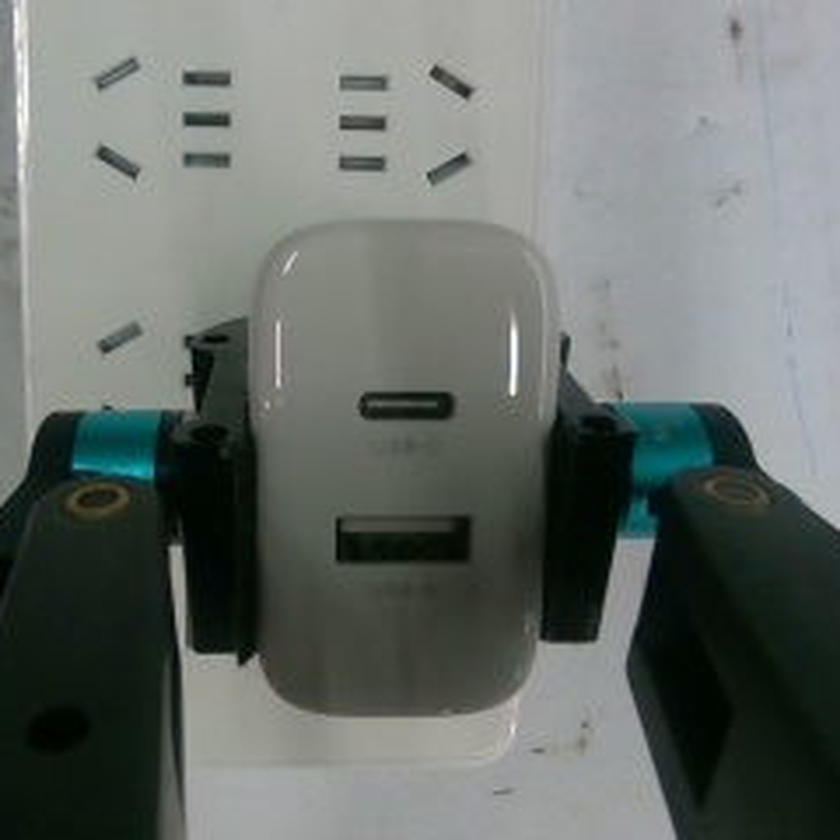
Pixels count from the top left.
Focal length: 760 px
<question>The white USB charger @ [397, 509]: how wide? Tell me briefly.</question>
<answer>To grasp the white USB charger @ [397, 509], the gripper must open about 26 millimeters.</answer>
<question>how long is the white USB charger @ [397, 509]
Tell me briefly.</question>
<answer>End to end, the white USB charger @ [397, 509] spans about 45 millimeters.</answer>
